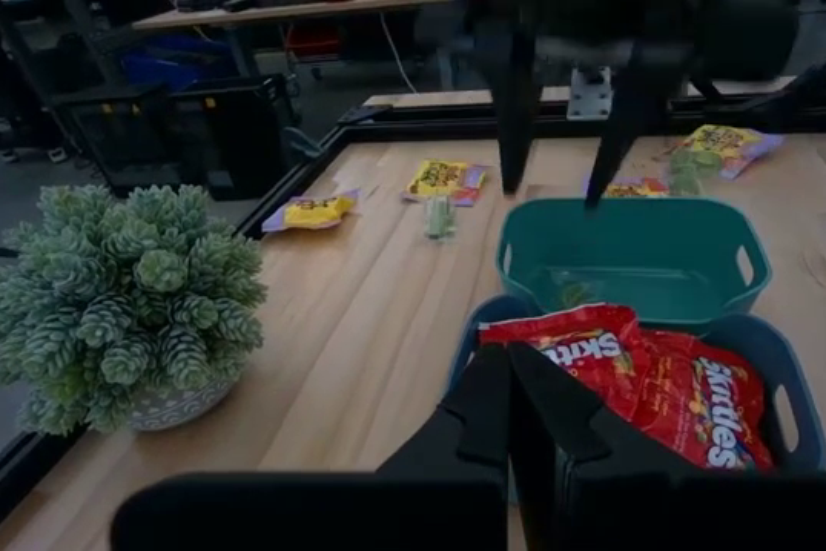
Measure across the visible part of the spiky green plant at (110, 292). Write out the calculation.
Physical size ≈ 13.5 cm
Edges: (107, 190), (115, 426)
Apparent size = sqrt((115 - 107)^2 + (426 - 190)^2) = 236 px
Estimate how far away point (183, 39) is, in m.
3.040
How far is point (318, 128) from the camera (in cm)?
298.4
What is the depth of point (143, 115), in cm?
235.1
